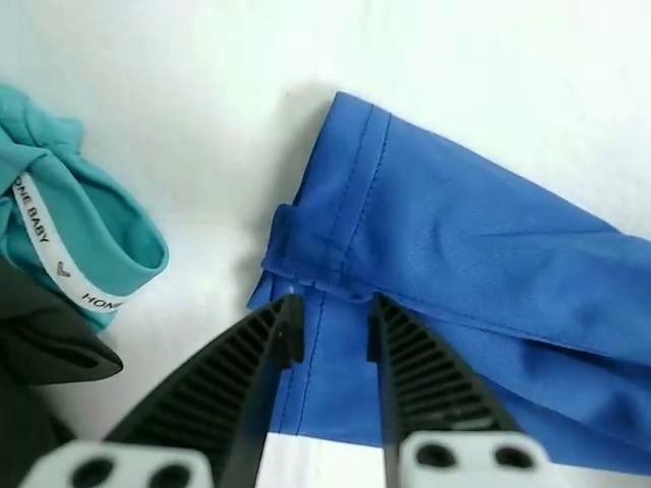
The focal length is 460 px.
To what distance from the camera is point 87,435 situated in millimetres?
186

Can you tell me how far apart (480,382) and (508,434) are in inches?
0.55

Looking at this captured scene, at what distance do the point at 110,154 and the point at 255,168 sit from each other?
50 millimetres

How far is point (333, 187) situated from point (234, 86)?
0.047 metres

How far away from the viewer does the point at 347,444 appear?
0.182m

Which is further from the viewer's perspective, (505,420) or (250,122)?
(250,122)

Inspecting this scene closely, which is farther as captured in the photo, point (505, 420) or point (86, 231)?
point (86, 231)

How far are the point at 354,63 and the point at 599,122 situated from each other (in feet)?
0.269

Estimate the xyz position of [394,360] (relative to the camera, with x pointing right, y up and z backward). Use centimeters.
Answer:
(1.7, -2.7, -10.1)

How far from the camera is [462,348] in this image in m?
0.156

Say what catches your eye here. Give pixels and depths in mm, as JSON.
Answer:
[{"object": "blue shirt", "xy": [458, 233], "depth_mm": 151}, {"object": "dark garment", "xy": [41, 346], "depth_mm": 152}, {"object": "teal shirt", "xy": [71, 233], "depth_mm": 148}]

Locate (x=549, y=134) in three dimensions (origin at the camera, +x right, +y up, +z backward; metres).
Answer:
(0.077, 0.034, -0.152)

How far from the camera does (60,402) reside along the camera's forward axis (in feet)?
0.603

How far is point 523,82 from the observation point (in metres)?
0.149

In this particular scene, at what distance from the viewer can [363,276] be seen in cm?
15.2

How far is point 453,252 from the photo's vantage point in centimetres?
15.1

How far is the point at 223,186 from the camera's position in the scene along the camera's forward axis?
0.530 ft
